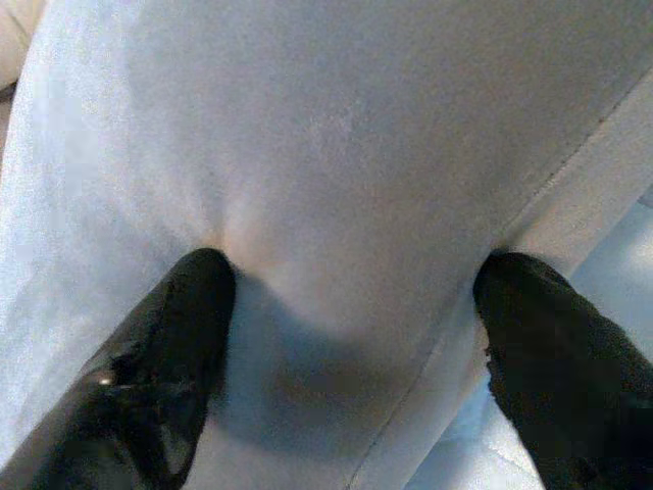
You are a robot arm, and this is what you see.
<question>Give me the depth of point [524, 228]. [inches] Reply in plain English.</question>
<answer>From the lens, point [524, 228] is about 3.3 in away.</answer>
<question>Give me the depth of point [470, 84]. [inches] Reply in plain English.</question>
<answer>From the lens, point [470, 84] is about 2.9 in away.</answer>
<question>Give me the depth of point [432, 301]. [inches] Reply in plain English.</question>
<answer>From the lens, point [432, 301] is about 3.5 in away.</answer>
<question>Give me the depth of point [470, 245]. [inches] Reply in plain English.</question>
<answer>From the lens, point [470, 245] is about 3.3 in away.</answer>
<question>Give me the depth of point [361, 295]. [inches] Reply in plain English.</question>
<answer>From the lens, point [361, 295] is about 3.4 in away.</answer>
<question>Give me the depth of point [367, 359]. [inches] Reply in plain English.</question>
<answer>From the lens, point [367, 359] is about 3.6 in away.</answer>
